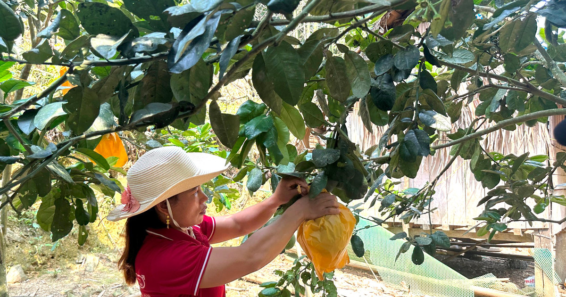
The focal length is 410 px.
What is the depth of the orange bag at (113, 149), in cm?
139.8
